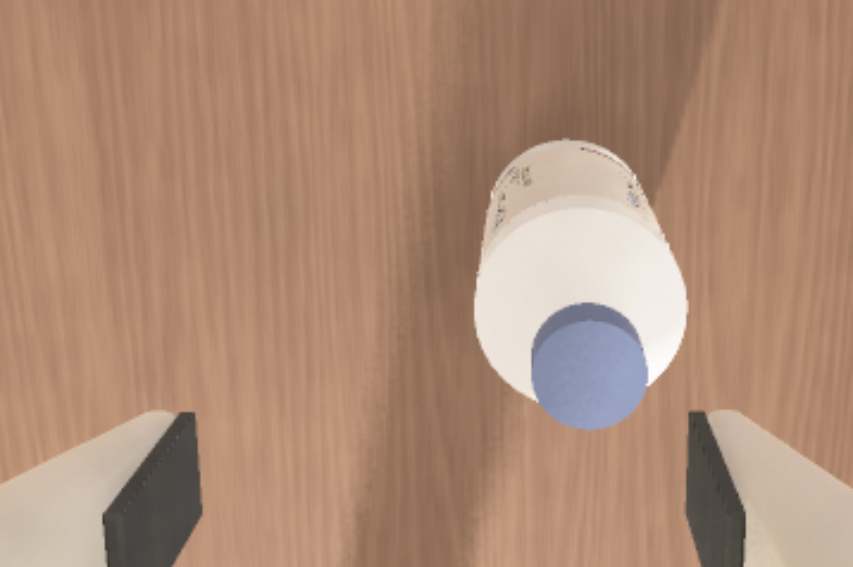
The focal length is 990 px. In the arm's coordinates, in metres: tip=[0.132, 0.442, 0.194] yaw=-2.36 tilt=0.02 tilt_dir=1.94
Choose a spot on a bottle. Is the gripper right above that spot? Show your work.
Bottle: at (577, 284)
Where the gripper would land: (500, 114)
Gap right in the image ≈ 0.025 m
Gap up in the image ≈ -0.026 m
Image right, in the arm's axes = (cos(yaw), sin(yaw)) = (cos(-2.36), sin(-2.36)) = (-0.710, -0.704)
Image up, in the arm's axes = (-sin(yaw), cos(yaw)) = (0.704, -0.710)
Move = gap right · image right + gap up · image up = 0.025 · (-0.710, -0.704) + (-0.026) · (0.704, -0.710) = (-0.036, 0.001) m
Target = tip + move = (0.132, 0.442) + (-0.036, 0.001) = (0.096, 0.443) m
Length of the move = √((-0.036)² + 0.001²) = 0.036 m
Lined up (within 0.02 m)? 0.036 ≥ 0.02, so no
